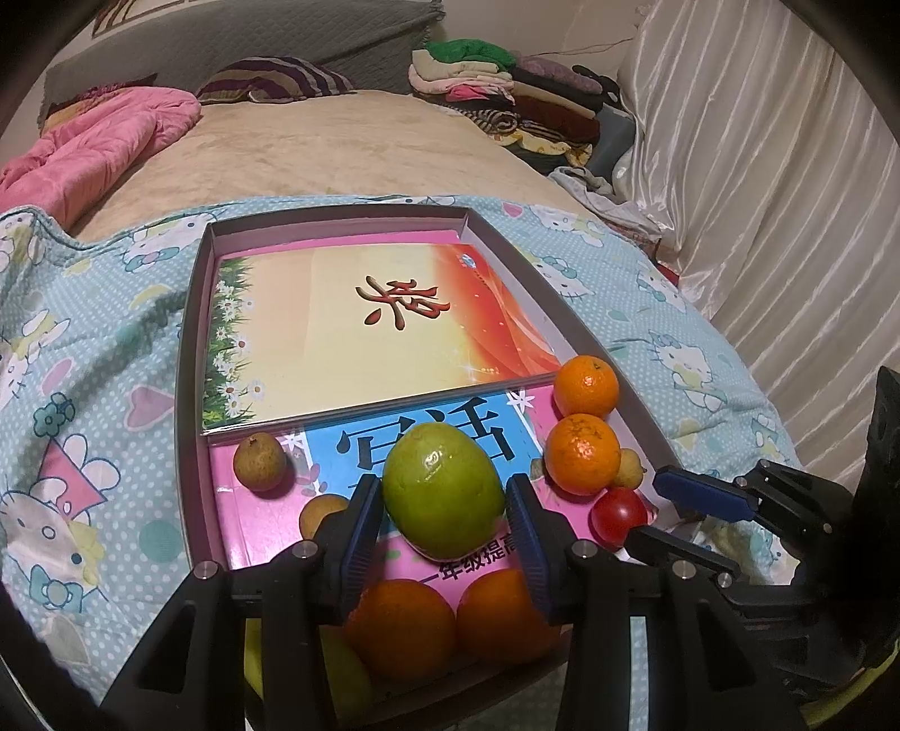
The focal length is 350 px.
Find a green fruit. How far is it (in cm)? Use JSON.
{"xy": [442, 490], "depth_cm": 10.6}
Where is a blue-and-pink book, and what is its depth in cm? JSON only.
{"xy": [270, 518], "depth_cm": 12.5}
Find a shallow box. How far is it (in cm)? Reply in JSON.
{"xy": [192, 360], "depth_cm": 13.7}
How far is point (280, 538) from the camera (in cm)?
12.1
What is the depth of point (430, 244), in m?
0.263
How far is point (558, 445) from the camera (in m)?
0.158
